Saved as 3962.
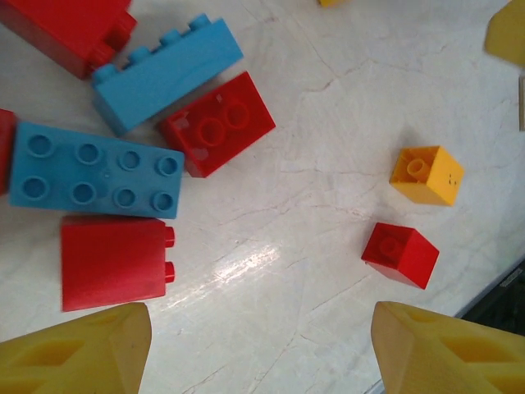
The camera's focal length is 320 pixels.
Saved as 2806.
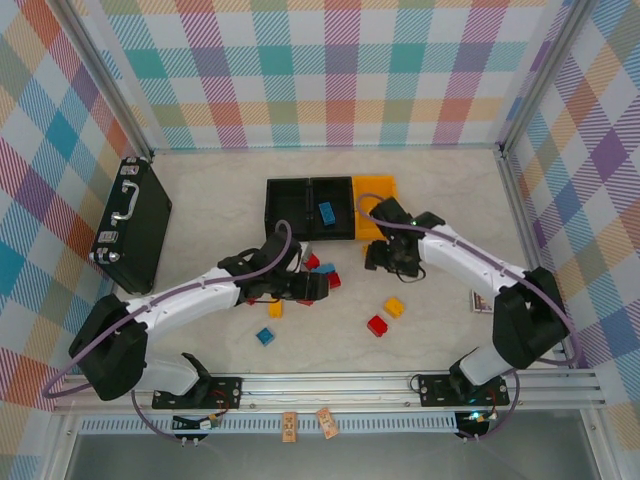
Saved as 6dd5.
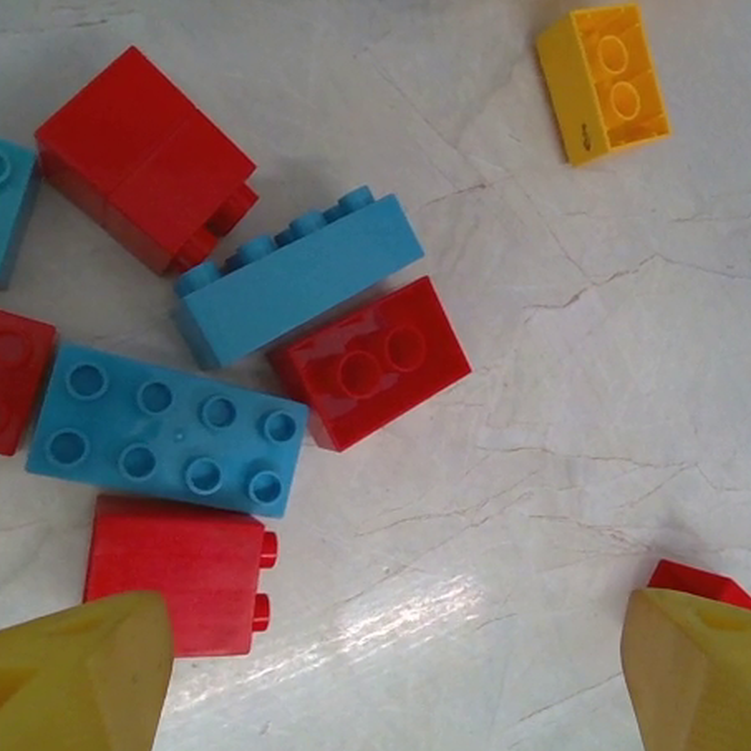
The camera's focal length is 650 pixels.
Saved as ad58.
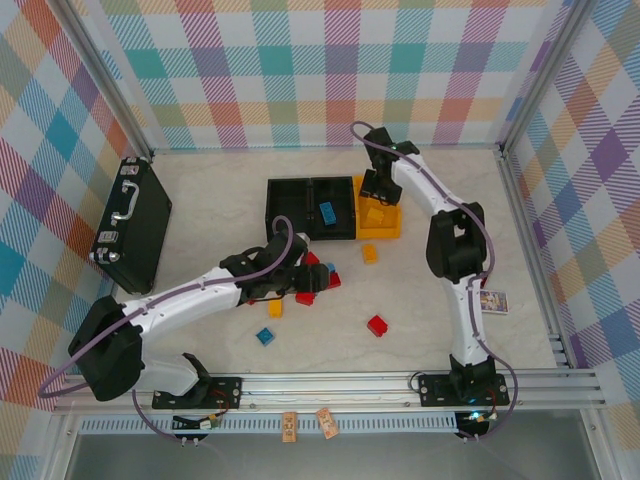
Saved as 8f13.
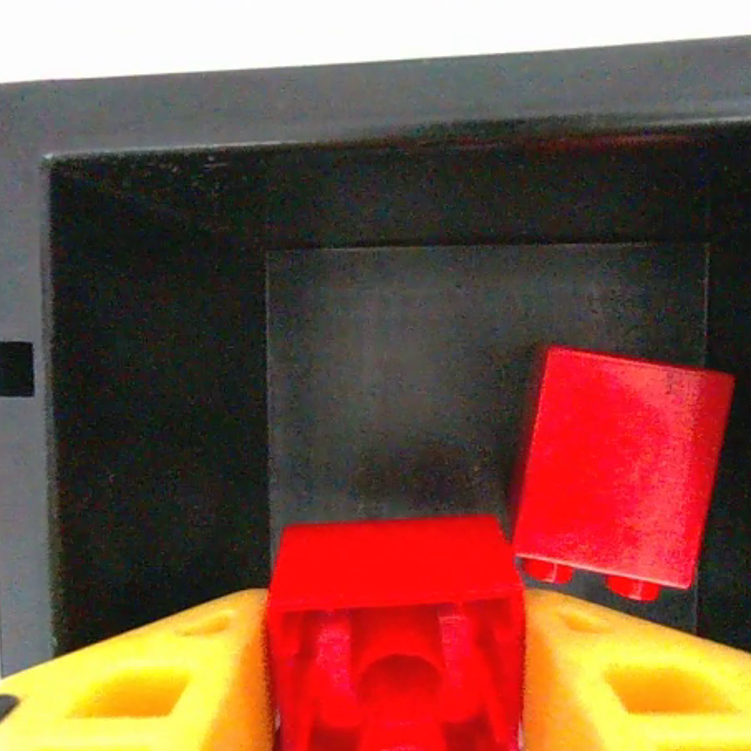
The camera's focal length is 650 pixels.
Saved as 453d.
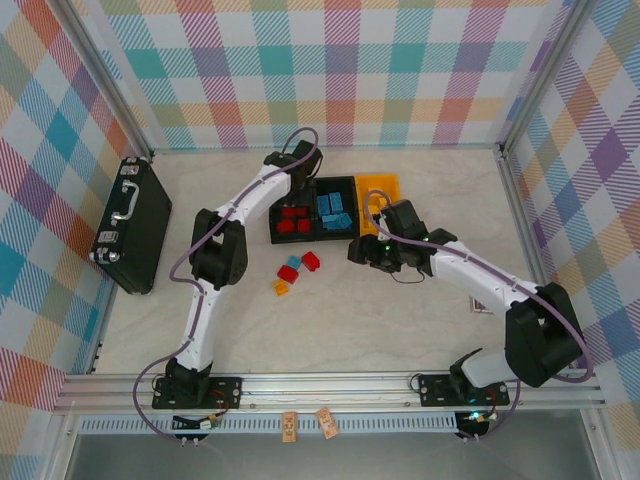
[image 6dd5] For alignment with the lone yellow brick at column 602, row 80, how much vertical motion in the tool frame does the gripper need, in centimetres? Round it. 7 centimeters up
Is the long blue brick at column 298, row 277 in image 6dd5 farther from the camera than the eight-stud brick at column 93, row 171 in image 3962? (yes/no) yes
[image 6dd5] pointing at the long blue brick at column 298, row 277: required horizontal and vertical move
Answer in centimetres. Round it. 2 centimeters to the left / 2 centimeters up
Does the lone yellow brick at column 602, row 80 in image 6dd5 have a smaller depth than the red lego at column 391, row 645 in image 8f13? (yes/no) no
